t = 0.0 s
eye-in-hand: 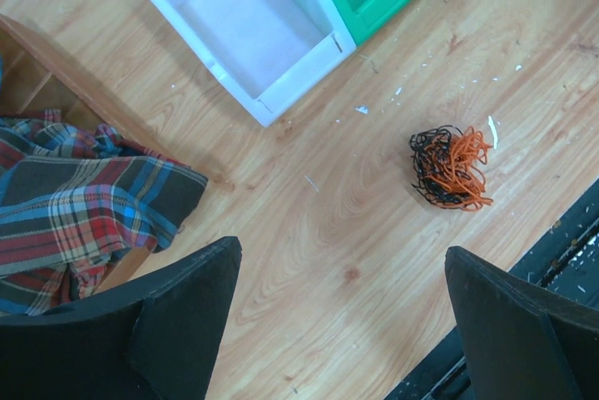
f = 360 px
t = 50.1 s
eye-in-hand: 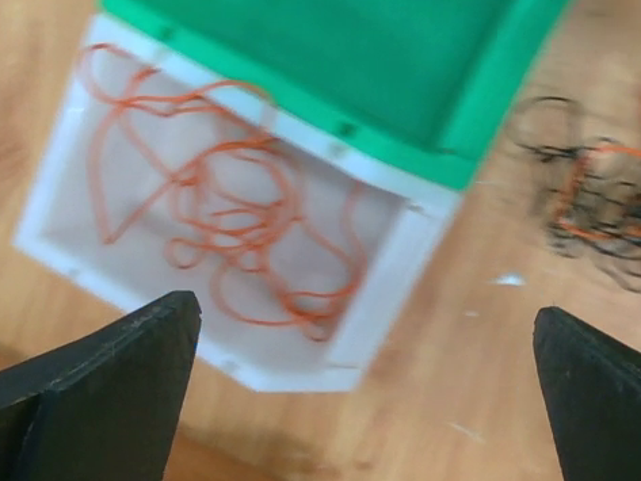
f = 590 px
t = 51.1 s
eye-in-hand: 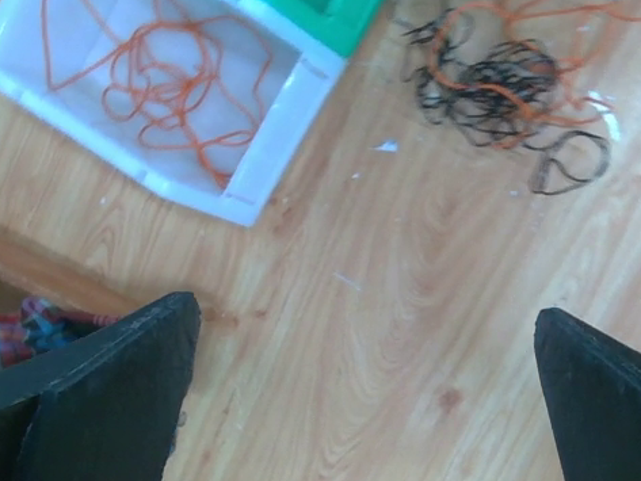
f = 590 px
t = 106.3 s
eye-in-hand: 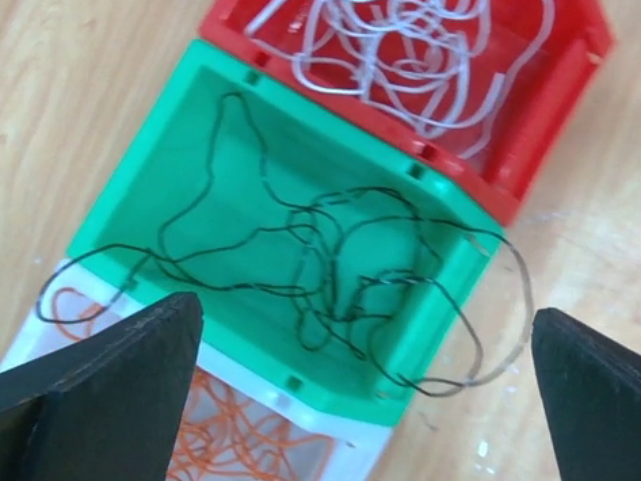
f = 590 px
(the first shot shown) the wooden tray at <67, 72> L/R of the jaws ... Left.
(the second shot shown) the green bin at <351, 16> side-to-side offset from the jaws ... Left 11mm.
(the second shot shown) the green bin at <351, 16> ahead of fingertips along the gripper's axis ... 207mm.
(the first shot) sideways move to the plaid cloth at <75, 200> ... Left 194mm.
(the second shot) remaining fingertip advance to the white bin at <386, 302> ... 85mm.
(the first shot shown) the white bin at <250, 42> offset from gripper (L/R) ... Left 104mm.
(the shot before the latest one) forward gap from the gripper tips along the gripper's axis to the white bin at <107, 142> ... 169mm.
